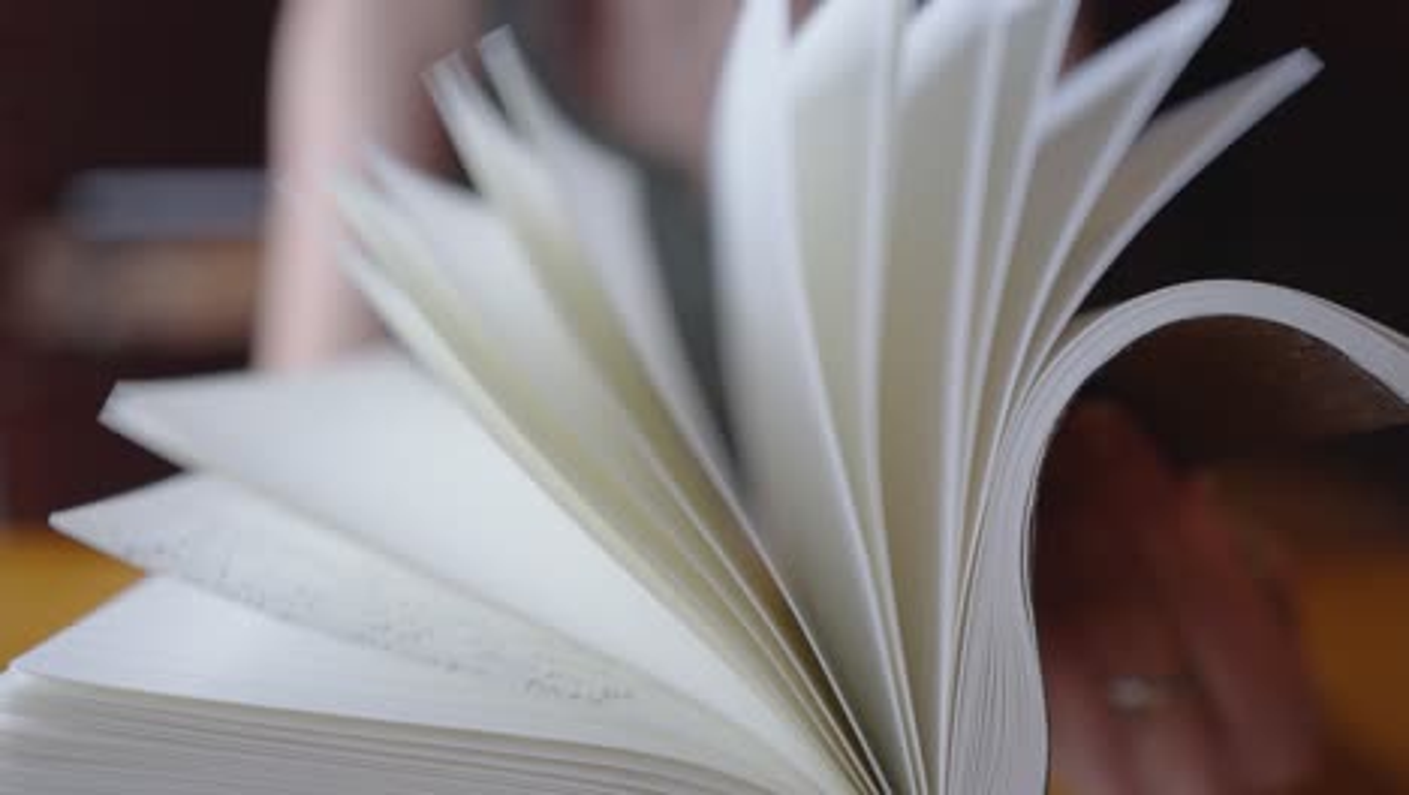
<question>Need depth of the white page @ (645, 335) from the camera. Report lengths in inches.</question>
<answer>Approximately 13.4 in.</answer>
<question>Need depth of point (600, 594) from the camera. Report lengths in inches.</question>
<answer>Approximately 11.8 in.</answer>
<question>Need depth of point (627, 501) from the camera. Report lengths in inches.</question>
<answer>Approximately 11.5 in.</answer>
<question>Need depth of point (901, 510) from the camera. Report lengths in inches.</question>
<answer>Approximately 11.7 in.</answer>
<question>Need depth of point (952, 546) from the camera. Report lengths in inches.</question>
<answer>Approximately 11.1 in.</answer>
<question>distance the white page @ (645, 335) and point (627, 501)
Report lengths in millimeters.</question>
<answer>Approximately 54 mm.</answer>
